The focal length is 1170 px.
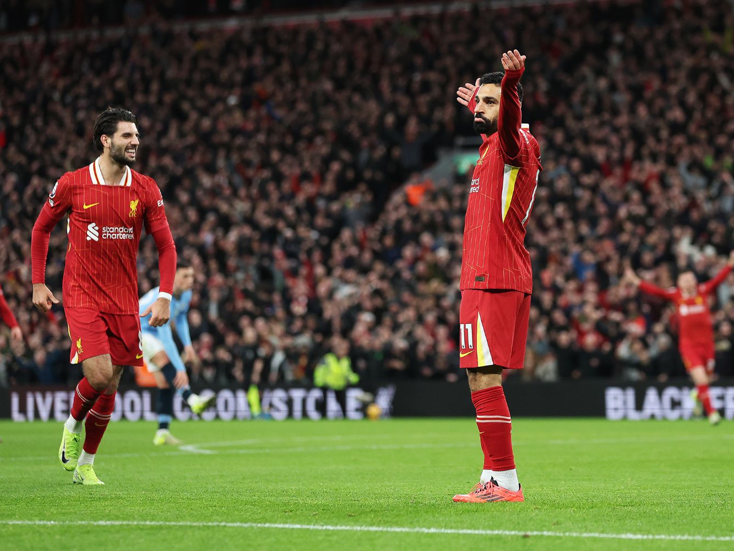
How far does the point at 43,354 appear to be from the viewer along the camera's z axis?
26.1m

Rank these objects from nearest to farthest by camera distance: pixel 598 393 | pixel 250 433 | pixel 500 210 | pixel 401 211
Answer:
pixel 500 210, pixel 250 433, pixel 598 393, pixel 401 211

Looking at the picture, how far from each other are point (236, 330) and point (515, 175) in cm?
1874

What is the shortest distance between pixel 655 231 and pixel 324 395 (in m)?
7.47

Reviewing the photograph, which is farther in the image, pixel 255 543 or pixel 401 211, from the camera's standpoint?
pixel 401 211

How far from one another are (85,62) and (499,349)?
29826 millimetres

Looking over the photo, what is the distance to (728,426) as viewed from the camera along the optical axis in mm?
18616

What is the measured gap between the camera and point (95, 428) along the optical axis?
29.5 feet

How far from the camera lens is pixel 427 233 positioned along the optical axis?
84.6ft

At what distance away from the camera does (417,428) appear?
19.3 meters

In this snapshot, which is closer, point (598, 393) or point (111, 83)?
point (598, 393)

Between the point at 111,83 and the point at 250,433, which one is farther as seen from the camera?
the point at 111,83

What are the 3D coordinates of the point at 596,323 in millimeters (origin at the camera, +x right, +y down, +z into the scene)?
(4472, 941, 22832)

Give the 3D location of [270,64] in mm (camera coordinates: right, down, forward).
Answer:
(-2710, -5922, 32746)

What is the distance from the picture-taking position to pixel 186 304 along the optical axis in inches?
609

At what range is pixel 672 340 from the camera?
22.2 metres

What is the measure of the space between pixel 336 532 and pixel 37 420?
19948 millimetres

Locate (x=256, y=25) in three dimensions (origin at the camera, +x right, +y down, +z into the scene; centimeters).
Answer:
(-331, -746, 3477)

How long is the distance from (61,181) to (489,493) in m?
3.93

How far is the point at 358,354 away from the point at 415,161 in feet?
23.2

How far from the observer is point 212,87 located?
3241 cm

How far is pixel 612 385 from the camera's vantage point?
22367 millimetres

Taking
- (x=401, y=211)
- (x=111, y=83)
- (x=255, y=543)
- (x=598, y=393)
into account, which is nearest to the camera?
(x=255, y=543)
